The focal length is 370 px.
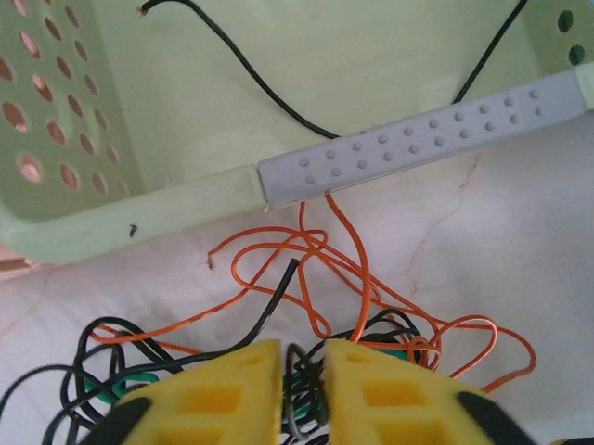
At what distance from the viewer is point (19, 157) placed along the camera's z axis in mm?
94

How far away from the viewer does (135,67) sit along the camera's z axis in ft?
0.54

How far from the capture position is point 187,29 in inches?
6.52

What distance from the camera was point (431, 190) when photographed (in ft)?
0.55

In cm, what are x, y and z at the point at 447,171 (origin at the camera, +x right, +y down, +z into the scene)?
(6.9, -2.3, 16.7)

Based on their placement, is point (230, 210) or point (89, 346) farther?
point (89, 346)

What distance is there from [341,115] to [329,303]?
0.09m

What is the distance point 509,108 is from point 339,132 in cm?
8.8

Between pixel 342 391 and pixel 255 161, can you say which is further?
pixel 255 161

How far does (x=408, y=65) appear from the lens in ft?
0.55

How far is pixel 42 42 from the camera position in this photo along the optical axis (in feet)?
0.40

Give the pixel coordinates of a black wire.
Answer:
(253, 74)

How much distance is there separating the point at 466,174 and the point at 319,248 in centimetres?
7.6

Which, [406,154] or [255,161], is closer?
[406,154]

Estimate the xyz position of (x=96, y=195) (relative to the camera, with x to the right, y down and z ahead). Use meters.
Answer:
(-0.068, -0.009, 0.124)

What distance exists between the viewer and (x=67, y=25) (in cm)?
14.0

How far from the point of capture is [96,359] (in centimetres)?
16.2

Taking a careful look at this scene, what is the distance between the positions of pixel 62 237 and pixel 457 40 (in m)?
0.18
